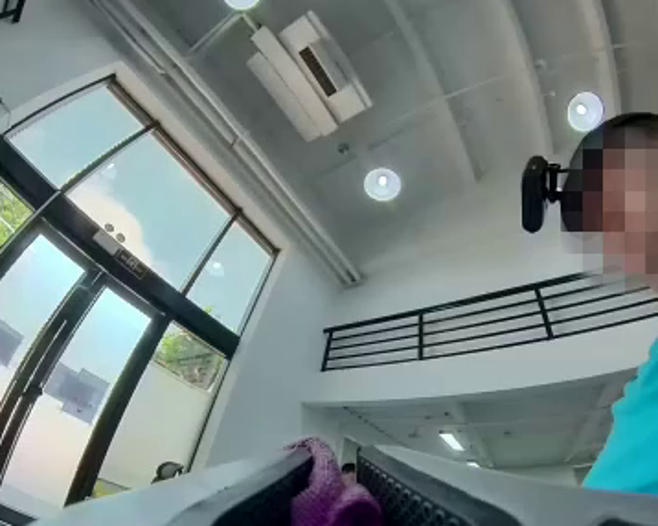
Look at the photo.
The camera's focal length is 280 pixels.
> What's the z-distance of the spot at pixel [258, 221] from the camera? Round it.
about 373 centimetres
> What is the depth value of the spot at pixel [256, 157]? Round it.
about 321 centimetres
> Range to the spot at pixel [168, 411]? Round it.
about 217 centimetres
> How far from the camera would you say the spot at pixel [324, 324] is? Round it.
about 400 centimetres
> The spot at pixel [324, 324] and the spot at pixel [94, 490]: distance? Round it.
about 336 centimetres
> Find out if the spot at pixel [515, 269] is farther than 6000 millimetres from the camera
no
